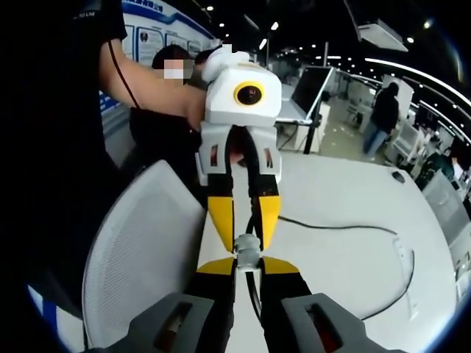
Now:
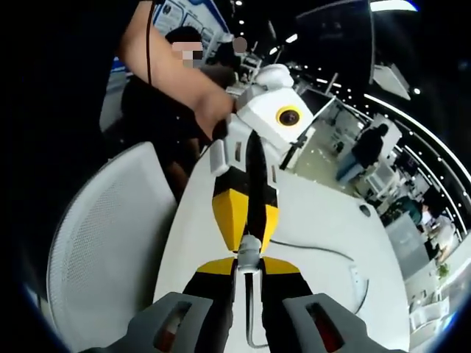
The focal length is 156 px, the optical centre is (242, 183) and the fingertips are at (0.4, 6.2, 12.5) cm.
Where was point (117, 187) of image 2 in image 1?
[140, 209]
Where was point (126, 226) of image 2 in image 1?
[158, 244]
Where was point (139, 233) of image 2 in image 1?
[172, 248]
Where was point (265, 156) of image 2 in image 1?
[254, 142]
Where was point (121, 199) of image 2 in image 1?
[147, 220]
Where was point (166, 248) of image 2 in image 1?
[199, 259]
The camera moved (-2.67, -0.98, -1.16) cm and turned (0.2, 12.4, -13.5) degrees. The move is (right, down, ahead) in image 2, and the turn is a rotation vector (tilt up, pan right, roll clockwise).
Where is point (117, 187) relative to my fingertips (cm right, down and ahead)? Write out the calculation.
Match in image 1: (140, 209)
Lens distortion: too large to triangulate
Depth by eye: about 21.5 cm
Right of the camera: about -22.7 cm
Down from the camera: about 0.8 cm
From the fingertips = (right, down, depth) - fingertips = (-22.7, 0.8, 21.5) - (0.4, 6.2, 12.5) = (-23.1, -5.4, 9.0) cm
Between the fingers? no
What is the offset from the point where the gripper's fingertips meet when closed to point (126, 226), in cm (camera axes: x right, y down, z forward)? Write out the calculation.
Match in image 1: (158, 244)
Lens distortion: too large to triangulate
Depth by eye: about 23.4 cm
Right of the camera: about -22.6 cm
Down from the camera: about 8.6 cm
From the fingertips = (right, down, depth) - fingertips = (-22.6, 8.6, 23.4) - (0.4, 6.2, 12.5) = (-23.0, 2.4, 10.9) cm
Between the fingers? no
